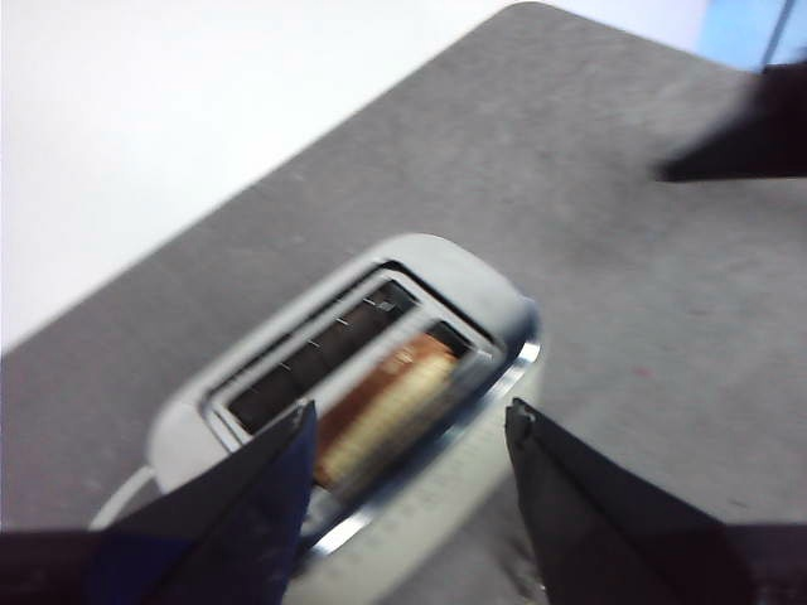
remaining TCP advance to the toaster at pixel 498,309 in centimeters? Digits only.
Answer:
24.4
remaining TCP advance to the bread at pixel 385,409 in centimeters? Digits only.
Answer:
17.5
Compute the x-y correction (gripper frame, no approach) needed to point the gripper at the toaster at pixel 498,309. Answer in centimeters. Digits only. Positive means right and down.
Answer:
(+5.8, +6.7)
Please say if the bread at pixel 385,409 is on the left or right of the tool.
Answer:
left
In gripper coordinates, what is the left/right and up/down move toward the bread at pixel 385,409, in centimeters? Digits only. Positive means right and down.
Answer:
(-1.6, +10.2)
